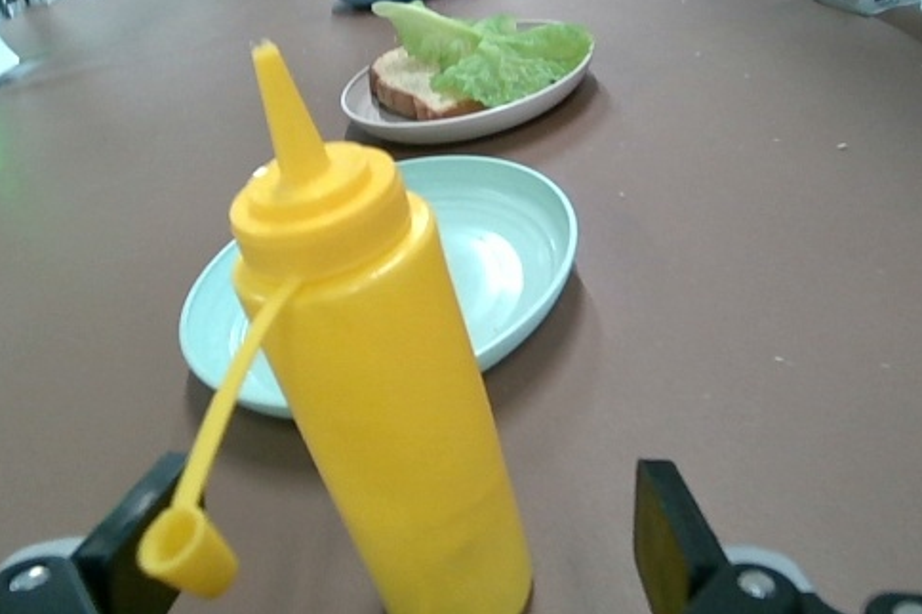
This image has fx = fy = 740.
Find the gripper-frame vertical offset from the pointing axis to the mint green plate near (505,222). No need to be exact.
24 mm up
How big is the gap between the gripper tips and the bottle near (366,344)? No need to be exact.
35 mm
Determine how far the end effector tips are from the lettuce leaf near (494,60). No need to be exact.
403 mm
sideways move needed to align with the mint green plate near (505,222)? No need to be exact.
29 mm right
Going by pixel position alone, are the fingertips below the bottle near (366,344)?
yes
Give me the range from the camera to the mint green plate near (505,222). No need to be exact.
396 mm
